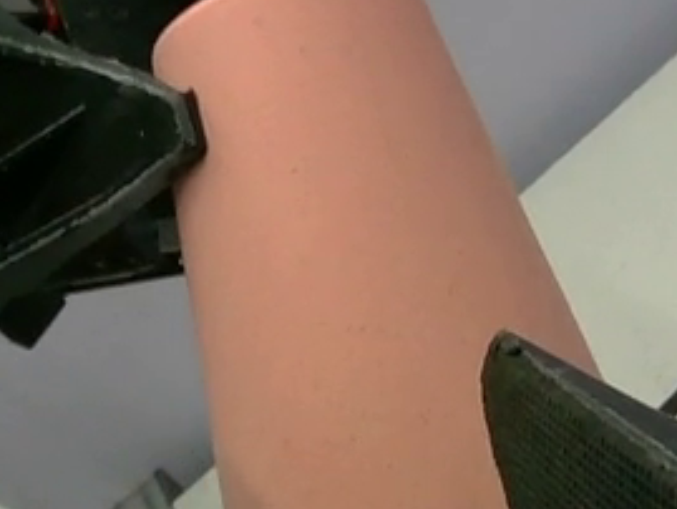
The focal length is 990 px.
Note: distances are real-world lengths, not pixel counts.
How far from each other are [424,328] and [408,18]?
65 mm

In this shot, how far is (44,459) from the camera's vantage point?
0.870 m

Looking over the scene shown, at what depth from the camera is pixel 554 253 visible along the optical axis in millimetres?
820

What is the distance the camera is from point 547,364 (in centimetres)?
13.6

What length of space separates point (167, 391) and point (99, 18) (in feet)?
2.117

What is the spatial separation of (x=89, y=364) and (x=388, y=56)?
722 mm

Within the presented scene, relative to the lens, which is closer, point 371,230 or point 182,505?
point 371,230

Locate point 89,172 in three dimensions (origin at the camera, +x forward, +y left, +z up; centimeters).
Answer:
(20.8, 5.4, 1.8)

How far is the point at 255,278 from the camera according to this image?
18.0 cm

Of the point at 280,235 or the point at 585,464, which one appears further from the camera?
the point at 280,235

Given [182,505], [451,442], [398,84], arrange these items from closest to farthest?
[451,442] < [398,84] < [182,505]

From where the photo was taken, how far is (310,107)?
18.3 centimetres

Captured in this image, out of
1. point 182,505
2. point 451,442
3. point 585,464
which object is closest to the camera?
point 585,464

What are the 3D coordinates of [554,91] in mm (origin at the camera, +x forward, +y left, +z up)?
(957, -201, 153)

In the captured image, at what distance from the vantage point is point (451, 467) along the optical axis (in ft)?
0.535

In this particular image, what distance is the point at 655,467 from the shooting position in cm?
10.1

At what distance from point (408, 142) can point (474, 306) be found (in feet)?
0.106

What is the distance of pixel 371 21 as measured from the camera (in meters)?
0.191

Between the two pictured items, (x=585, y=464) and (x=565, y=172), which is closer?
(x=585, y=464)

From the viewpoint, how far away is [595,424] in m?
0.113

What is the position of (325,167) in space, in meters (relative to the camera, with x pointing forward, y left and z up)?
(0.180, 0.003, 0.016)

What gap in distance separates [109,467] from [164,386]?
0.298ft

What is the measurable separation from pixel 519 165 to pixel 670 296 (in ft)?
0.948
